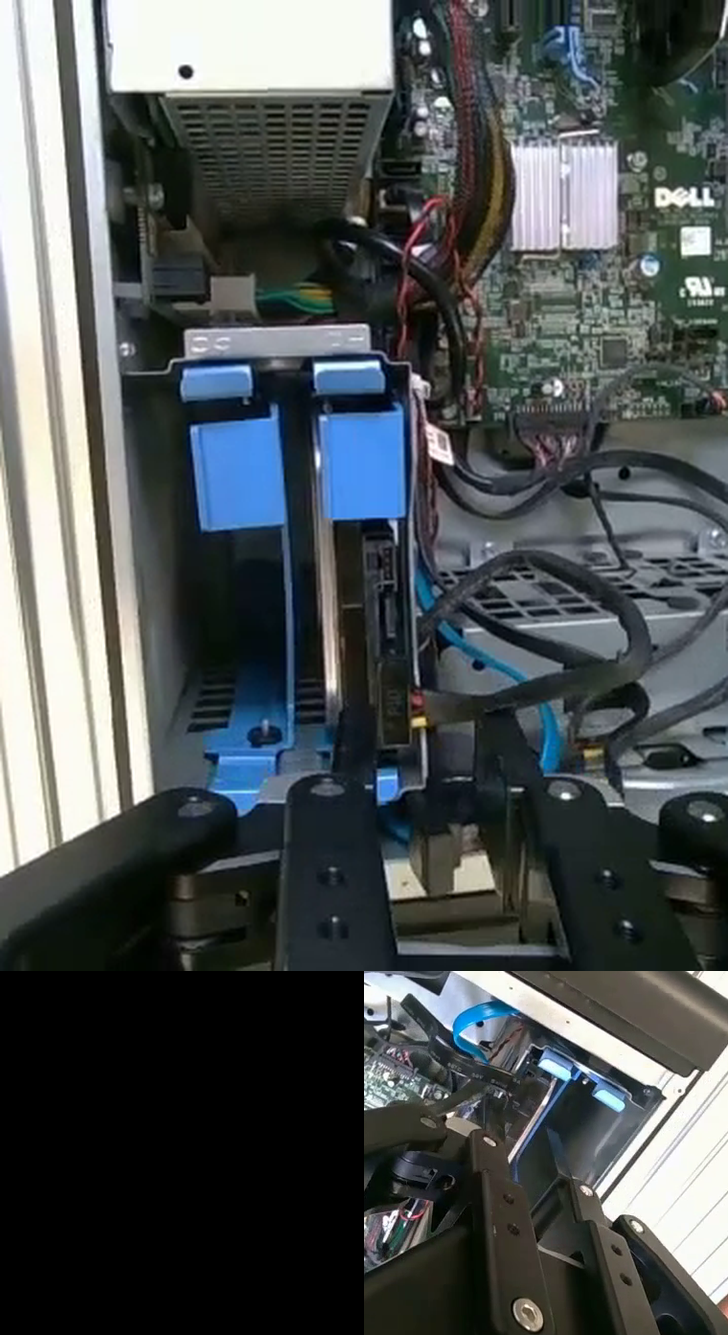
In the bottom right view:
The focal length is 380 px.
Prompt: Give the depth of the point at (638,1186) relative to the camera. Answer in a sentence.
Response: It's 40.1 centimeters away.

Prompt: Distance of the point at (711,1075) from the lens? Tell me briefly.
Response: Close to 35.5 centimeters.

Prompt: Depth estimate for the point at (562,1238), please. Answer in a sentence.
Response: I'd estimate 11.2 centimeters.

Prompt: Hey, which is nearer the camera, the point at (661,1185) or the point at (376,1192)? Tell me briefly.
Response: Closer: the point at (376,1192)

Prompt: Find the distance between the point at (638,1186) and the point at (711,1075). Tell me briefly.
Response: Around 12.6 centimeters, point to point.

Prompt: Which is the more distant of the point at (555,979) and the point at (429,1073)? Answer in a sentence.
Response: It would be the point at (429,1073).

